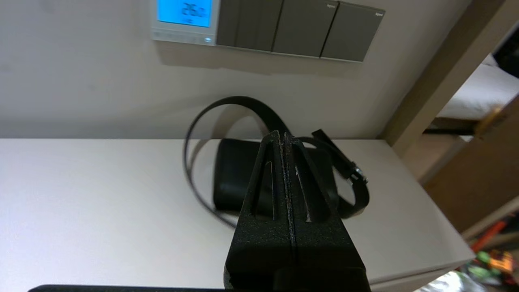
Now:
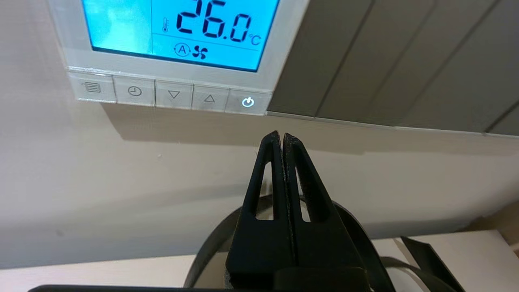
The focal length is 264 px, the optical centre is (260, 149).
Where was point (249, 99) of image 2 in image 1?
[207, 38]
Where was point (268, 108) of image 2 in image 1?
[216, 43]
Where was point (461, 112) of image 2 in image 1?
[300, 44]
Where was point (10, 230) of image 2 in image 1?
[106, 123]
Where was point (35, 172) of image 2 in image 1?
[125, 83]
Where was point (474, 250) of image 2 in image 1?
[365, 147]
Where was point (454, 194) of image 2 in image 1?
[343, 110]
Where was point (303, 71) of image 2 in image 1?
[225, 27]
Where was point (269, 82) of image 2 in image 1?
[214, 30]
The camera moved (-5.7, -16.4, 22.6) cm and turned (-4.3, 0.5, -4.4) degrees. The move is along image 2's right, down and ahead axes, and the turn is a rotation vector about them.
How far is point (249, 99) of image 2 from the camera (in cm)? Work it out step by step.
In image 1: (207, 38)
Lens distortion: small
Corrected for the turn = (207, 38) rotated by (4.3, -0.5, 4.4) degrees = (212, 10)
Parallax in y = 10 − 99 = -89 px
Pixels from centre = 10 − 149 = -139 px
Depth = (focal length × move down − pixels from centre × move ahead) / parallax = (264 × (-16.4) − (-139) × 22.6) / (-89) = (-4329.6 − (-3141.4)) / (-89) = -1188.2 / (-89) = 13.4 cm
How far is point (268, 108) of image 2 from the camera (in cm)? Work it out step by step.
In image 1: (216, 43)
Lens distortion: small
Corrected for the turn = (216, 43) rotated by (4.3, -0.5, 4.4) degrees = (221, 16)
Parallax in y = 16 − 108 = -92 px
Pixels from centre = 16 − 149 = -133 px
Depth = (focal length × move down − pixels from centre × move ahead) / parallax = (264 × (-16.4) − (-133) × 22.6) / (-92) = (-4329.6 − (-3005.8)) / (-92) = -1323.8 / (-92) = 14.4 cm
